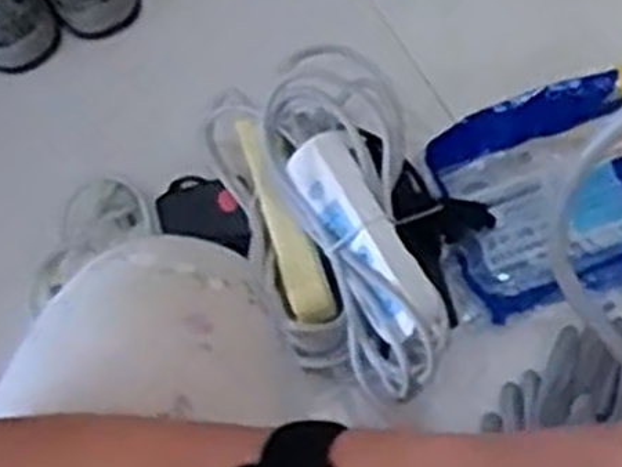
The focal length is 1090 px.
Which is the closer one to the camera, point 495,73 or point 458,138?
point 458,138

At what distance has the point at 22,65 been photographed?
1.16 m

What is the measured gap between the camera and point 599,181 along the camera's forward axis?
1.01 m

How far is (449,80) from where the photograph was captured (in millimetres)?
1284

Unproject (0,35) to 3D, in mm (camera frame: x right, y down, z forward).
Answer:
(-309, -198, 1111)

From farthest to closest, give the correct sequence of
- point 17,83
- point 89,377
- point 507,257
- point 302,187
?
1. point 17,83
2. point 507,257
3. point 302,187
4. point 89,377

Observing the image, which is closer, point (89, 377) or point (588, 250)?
point (89, 377)

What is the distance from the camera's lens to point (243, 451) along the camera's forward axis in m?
0.36

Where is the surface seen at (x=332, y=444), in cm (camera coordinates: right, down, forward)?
(0.7, 7.0, 36.1)

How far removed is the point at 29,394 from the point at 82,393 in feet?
0.09

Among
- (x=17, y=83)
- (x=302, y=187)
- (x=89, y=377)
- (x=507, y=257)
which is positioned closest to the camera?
(x=89, y=377)

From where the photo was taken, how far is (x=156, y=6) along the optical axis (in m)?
1.19

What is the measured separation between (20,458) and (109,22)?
839mm

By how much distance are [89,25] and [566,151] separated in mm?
508

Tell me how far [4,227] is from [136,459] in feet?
3.14

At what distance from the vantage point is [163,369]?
1.400 ft

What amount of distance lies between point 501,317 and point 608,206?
15.5 centimetres

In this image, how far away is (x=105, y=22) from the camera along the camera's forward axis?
1151mm

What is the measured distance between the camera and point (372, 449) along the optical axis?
1.171ft

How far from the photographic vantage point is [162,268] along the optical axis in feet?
1.48

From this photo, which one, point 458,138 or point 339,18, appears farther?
point 339,18

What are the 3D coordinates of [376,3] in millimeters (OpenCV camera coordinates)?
(76, -266, 1258)

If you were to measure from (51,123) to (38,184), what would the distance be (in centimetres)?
7.8
